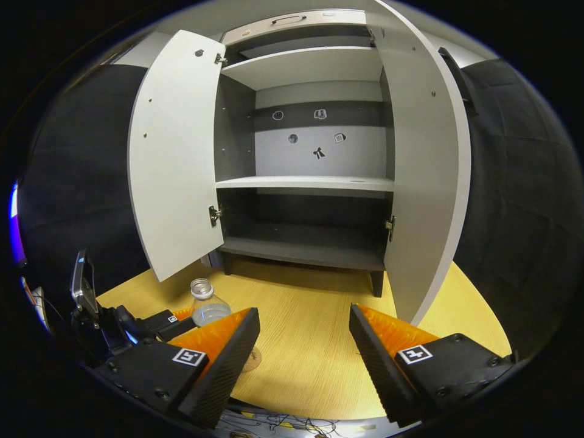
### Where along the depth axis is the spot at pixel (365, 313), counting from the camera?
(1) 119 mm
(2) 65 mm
1

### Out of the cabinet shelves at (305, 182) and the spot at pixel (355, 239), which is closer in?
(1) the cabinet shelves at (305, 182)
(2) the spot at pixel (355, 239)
1

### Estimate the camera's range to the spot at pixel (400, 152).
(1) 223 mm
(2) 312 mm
2

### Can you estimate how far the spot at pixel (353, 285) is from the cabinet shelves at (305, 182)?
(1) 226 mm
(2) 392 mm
2

